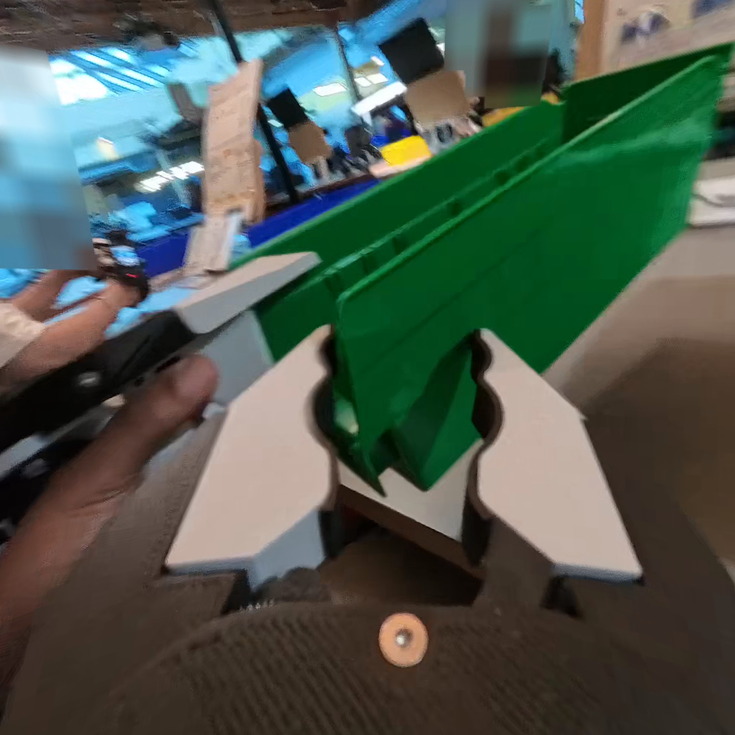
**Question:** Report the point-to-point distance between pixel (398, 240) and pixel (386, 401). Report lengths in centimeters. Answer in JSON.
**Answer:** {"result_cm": 11.0}

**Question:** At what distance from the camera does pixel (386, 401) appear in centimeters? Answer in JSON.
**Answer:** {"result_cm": 13.0}

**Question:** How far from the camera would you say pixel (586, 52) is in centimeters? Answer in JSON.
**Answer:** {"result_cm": 43.1}

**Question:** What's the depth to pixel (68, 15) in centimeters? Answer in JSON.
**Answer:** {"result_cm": 486.9}

